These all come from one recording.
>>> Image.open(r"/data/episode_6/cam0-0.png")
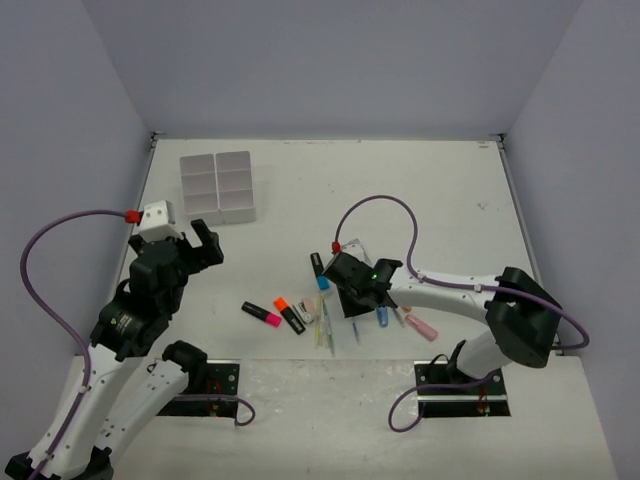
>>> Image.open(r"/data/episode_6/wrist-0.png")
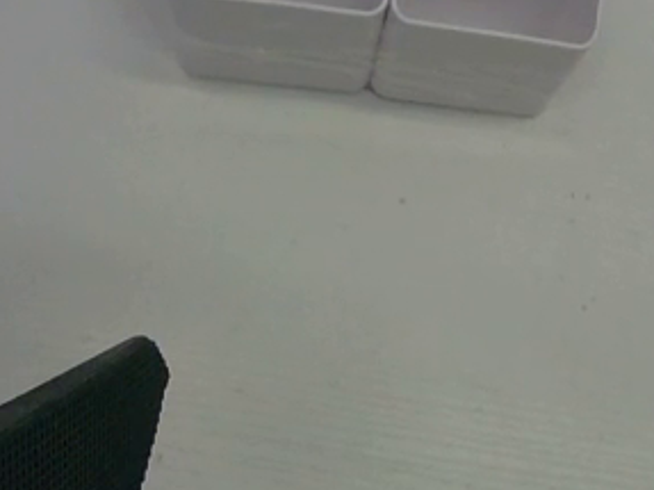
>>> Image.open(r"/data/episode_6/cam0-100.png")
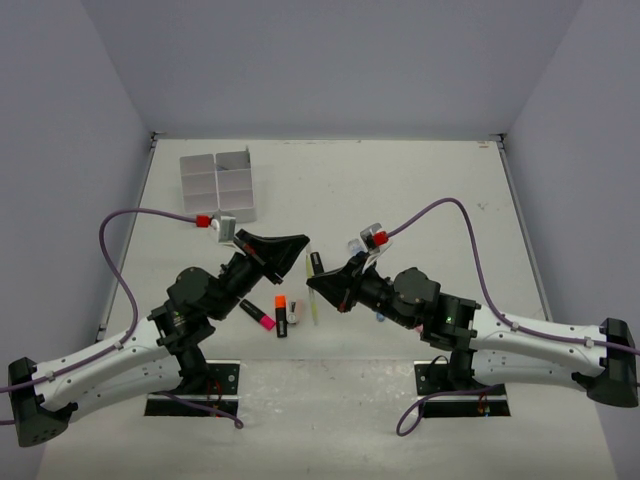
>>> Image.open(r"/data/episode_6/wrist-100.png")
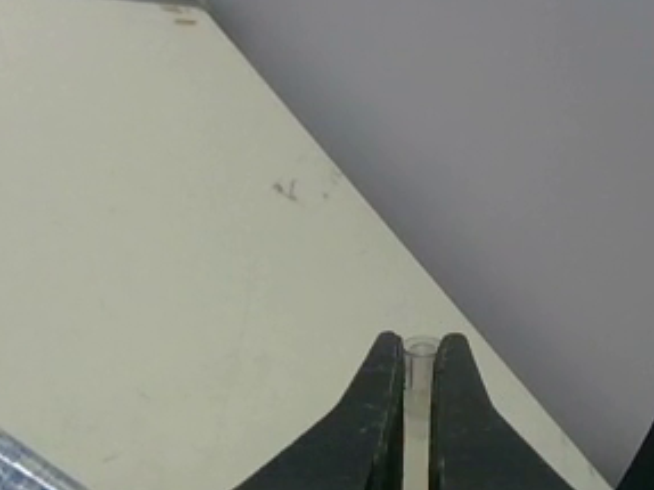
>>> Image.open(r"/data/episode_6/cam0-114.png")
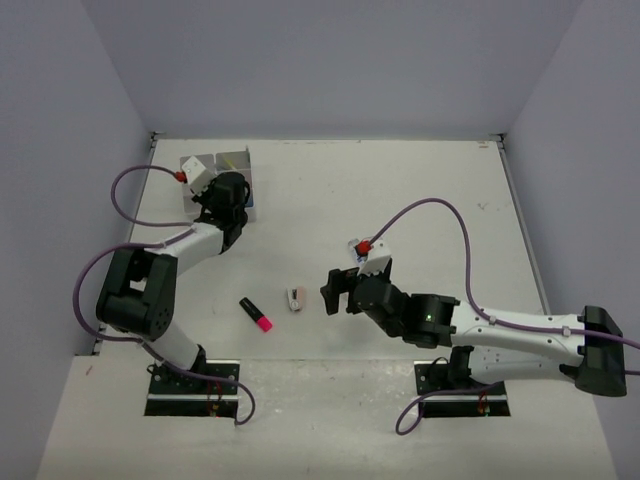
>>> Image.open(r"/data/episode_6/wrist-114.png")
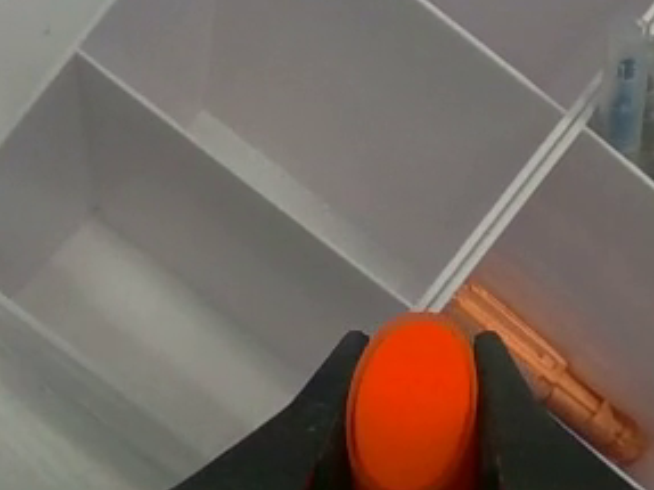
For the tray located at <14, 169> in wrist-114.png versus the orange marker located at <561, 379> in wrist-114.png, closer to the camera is the tray.
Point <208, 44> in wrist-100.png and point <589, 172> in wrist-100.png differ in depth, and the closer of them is point <589, 172> in wrist-100.png.
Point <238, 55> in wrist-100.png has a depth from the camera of 94.2 centimetres.
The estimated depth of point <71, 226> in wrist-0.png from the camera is 41.5 centimetres.
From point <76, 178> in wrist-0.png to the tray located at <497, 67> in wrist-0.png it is 19.8 centimetres.
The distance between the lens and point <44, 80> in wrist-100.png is 73.2 centimetres.
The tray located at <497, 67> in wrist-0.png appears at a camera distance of 40.5 centimetres.
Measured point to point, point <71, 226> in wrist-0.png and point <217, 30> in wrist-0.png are 10.8 centimetres apart.
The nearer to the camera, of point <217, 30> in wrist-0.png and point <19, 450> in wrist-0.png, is point <19, 450> in wrist-0.png.
